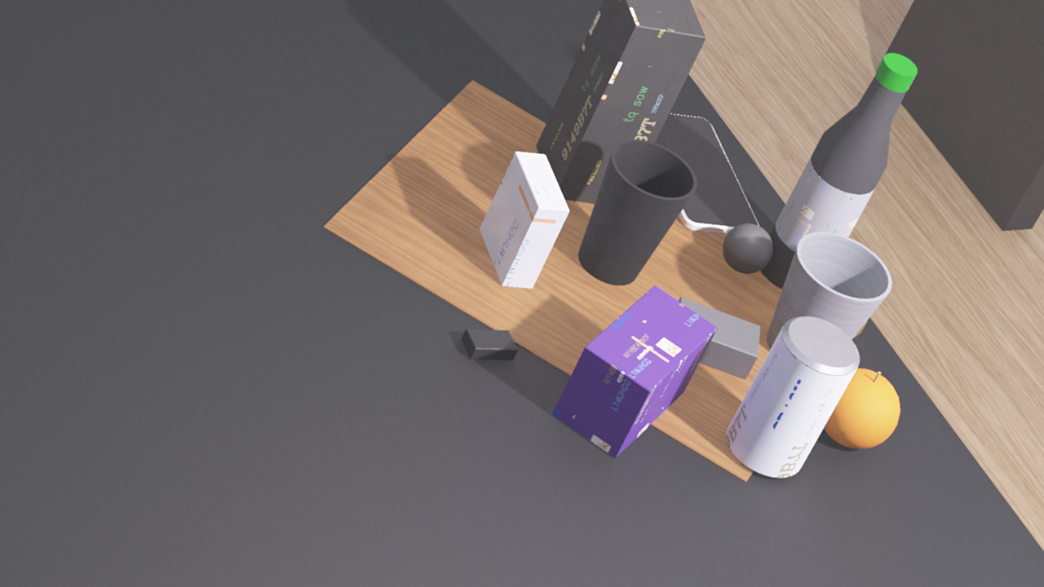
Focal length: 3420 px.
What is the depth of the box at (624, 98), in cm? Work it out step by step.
Real size ≈ 9.2 cm
Opposite edges: (570, 72), (665, 118)
Size in the image = sqrt((665 - 570)^2 + (118 - 72)^2) = 106 px
Depth = focal length * real size / size in the image = 3420 * 9.2 / 106 = 296.8 cm
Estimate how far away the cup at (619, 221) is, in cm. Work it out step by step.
Real size ≈ 12.1 cm
Opposite edges: (586, 271), (668, 149)
Size in the image = sqrt((668 - 586)^2 + (271 - 149)^2) = 147 px
Depth = focal length * real size / size in the image = 3420 * 12.1 / 147 = 281.5 cm
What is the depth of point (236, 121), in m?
2.823
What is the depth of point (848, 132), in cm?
283.7
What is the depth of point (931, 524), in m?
2.751
